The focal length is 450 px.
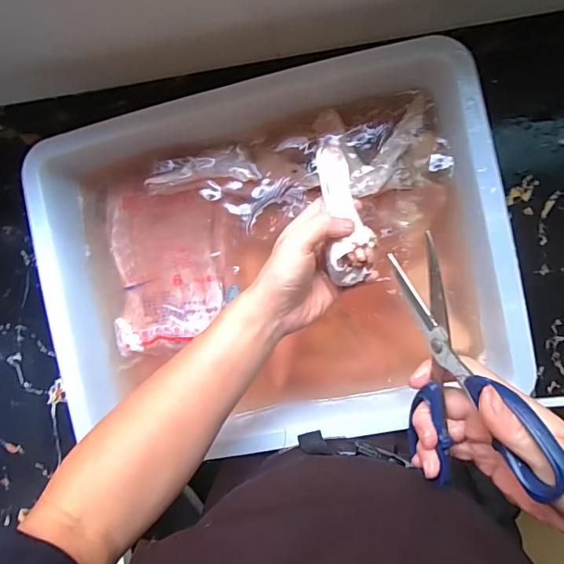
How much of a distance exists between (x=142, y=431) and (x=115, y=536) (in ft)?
0.240

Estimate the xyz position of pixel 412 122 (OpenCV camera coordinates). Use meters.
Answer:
(0.145, -0.177, 0.497)

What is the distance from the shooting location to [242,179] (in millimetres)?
523

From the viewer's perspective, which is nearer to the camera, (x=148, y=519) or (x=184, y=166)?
(x=148, y=519)

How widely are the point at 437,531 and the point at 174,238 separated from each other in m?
0.406

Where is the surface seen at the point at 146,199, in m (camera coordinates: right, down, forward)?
(-0.163, -0.099, 0.539)

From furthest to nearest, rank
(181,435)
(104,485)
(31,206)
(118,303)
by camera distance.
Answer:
(118,303) > (31,206) > (181,435) > (104,485)

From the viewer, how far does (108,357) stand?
551 mm

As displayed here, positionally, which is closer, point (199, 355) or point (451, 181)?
point (199, 355)

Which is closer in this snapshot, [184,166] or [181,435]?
[181,435]

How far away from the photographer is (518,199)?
1.876 ft

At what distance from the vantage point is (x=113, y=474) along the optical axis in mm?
331

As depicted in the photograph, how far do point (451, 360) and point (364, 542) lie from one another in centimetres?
12.6

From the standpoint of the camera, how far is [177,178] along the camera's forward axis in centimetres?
53.1

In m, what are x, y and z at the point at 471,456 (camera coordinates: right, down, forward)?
(0.143, 0.132, 0.338)

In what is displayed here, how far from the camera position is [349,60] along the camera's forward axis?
0.475 metres

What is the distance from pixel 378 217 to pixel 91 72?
41.5 centimetres

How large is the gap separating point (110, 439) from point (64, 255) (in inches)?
9.91

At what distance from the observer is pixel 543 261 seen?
1.871 ft

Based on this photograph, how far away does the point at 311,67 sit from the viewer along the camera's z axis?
481mm

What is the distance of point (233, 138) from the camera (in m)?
0.521

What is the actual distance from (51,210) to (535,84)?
1.965 feet

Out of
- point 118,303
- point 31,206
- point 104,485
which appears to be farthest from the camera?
point 118,303
